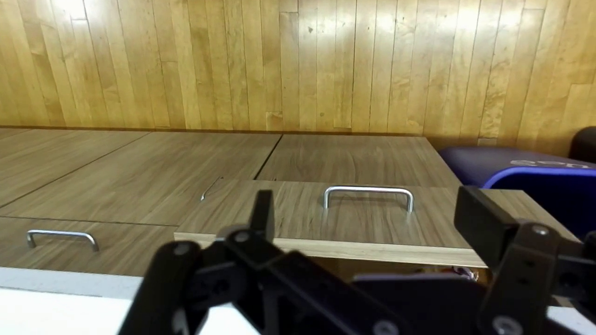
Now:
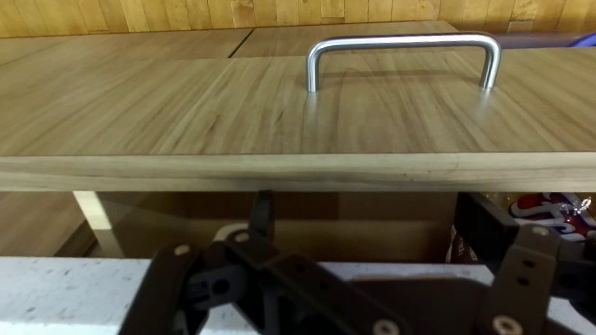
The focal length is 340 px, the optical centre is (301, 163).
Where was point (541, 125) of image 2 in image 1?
[422, 233]
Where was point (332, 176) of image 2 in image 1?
[333, 250]
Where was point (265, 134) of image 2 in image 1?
[305, 230]
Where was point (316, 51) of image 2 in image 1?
[328, 191]
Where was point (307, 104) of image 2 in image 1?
[323, 215]
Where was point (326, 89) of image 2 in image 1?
[332, 207]
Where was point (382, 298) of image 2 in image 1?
on the gripper
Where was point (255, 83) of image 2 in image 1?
[297, 200]
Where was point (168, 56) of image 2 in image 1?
[222, 155]
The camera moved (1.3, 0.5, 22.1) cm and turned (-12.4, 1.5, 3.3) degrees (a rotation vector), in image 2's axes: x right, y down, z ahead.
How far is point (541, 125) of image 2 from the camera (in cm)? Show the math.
In image 1: (422, 233)
Lens distortion: small
With the camera's turn undone = (422, 233) rotated by (12.4, -1.5, -3.3) degrees = (412, 152)
Shift in x = 412 - 541 = -129 px
Pixels from centre = 412 - 301 = 111 px
Depth = (focal length · move right - pixels from centre · move ahead) / shift = (340 · 1.3 - 111 · 22.1) / (-129) = (442 - 2453.1) / (-129) = -2011.1 / (-129) = 15.6 cm
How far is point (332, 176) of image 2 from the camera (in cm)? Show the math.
In image 1: (333, 250)
Lens distortion: small
With the camera's turn undone = (333, 250) rotated by (12.4, -1.5, -3.3) degrees = (326, 173)
Shift in x = 326 - 332 = -6 px, too small to triangulate
Depth by eye ≈ 14.9 cm
